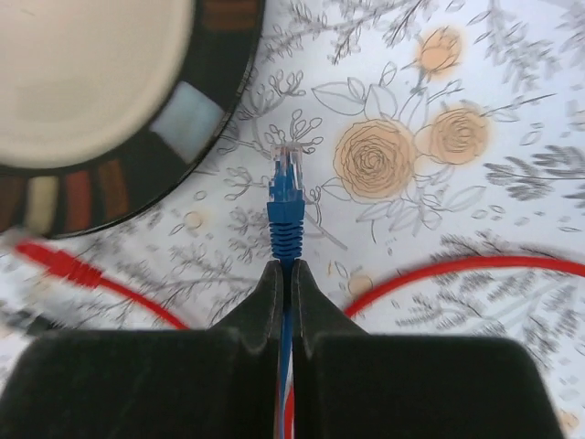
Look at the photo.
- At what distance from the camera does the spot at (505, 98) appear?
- about 16.6 cm
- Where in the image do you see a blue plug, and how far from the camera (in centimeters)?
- (284, 183), 13.4 cm
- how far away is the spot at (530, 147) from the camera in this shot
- about 17.0 cm
